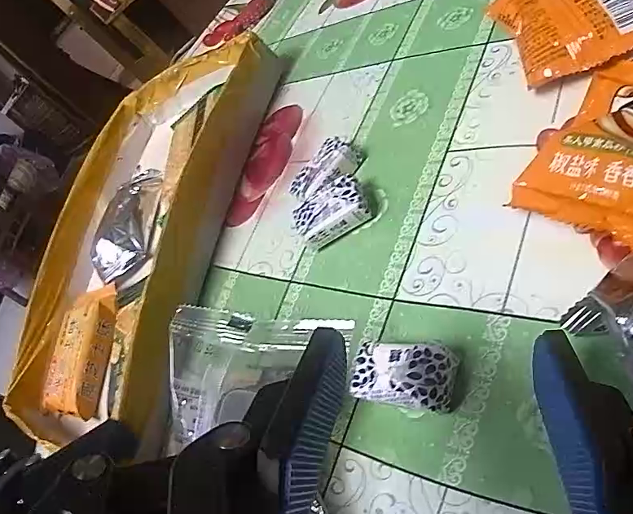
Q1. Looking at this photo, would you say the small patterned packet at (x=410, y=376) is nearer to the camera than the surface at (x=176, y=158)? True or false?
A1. true

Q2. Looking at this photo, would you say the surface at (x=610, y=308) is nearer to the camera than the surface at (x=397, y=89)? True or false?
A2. true

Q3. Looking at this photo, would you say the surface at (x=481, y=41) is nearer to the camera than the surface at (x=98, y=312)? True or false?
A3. true

